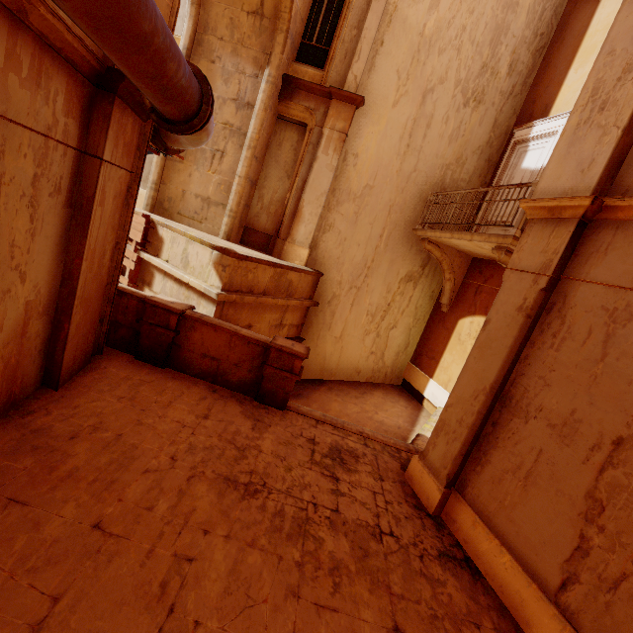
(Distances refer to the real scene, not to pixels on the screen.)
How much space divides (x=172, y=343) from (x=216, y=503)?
3208 mm

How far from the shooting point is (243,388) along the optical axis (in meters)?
5.98

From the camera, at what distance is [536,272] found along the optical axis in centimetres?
408

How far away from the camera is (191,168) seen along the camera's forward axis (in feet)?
29.5

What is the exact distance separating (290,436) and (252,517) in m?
1.74

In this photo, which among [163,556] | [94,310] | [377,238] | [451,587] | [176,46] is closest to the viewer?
[176,46]

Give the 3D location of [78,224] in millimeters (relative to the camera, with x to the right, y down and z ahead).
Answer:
(-2952, -1148, 3928)

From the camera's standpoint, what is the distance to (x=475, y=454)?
4.43 metres

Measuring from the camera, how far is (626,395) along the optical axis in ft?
10.2

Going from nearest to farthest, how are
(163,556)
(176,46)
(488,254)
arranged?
(176,46)
(163,556)
(488,254)

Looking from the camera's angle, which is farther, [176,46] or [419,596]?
[419,596]

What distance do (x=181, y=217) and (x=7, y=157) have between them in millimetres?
6858

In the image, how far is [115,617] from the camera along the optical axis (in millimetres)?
2336

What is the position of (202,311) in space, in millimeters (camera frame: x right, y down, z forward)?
(-2524, -120, 6992)

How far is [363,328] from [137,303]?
22.1ft

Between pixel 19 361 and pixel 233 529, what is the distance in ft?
10.4

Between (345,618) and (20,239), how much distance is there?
15.6ft

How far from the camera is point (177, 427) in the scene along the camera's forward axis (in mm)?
4508

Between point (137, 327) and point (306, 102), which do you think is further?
point (306, 102)

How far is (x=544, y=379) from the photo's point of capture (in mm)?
3848

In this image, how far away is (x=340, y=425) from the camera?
6.08m

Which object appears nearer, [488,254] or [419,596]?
[419,596]

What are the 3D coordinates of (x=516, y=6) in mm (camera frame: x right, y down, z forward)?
(5522, -8549, 8727)
